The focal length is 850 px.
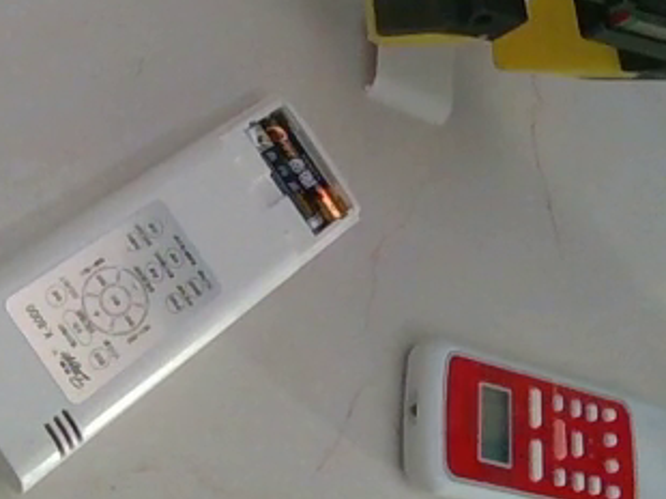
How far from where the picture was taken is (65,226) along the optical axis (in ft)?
0.79

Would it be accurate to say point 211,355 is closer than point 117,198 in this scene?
No

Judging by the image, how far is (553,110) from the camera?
409 millimetres

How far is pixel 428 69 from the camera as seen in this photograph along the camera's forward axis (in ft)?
1.19

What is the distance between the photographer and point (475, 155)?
14.59 inches

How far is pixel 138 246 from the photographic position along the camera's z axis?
250mm

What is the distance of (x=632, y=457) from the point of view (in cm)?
34.8

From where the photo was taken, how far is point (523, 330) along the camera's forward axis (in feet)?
1.17

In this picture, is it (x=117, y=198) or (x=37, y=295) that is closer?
(x=37, y=295)

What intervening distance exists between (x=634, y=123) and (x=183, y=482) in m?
0.30

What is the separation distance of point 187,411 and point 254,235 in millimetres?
60

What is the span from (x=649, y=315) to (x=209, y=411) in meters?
0.23

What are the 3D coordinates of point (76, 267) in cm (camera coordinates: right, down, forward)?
(-7.4, 0.5, 23.7)

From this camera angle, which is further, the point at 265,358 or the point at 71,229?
the point at 265,358

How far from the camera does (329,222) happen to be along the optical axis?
297 mm

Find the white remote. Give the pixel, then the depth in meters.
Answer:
[129,323], 0.242 meters

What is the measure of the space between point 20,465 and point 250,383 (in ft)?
0.28

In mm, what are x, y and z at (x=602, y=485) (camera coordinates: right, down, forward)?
(99, 87, 334)
